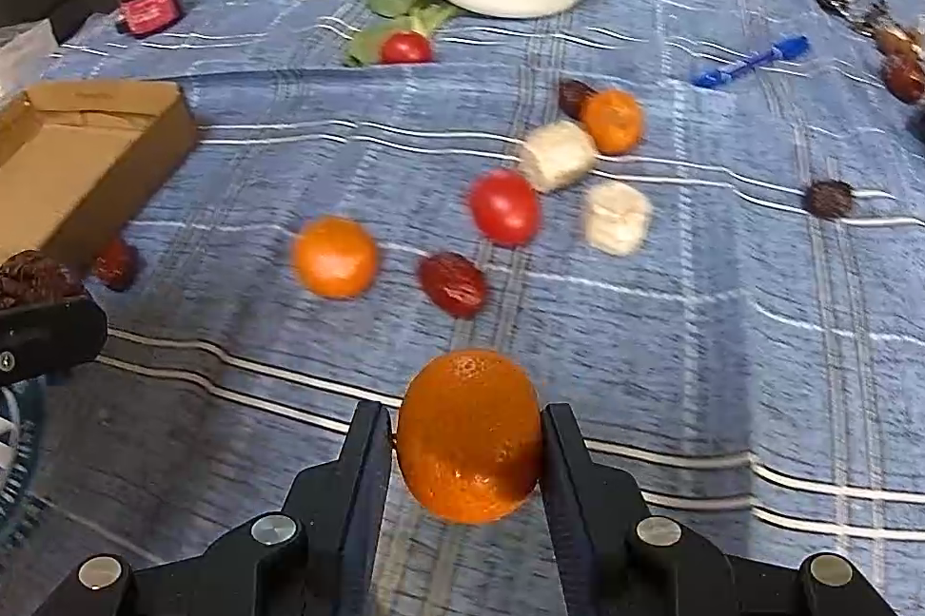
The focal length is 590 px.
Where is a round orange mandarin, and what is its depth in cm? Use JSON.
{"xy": [468, 435], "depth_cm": 10.3}
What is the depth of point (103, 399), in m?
0.21
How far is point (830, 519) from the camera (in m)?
0.15
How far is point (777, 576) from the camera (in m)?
0.06
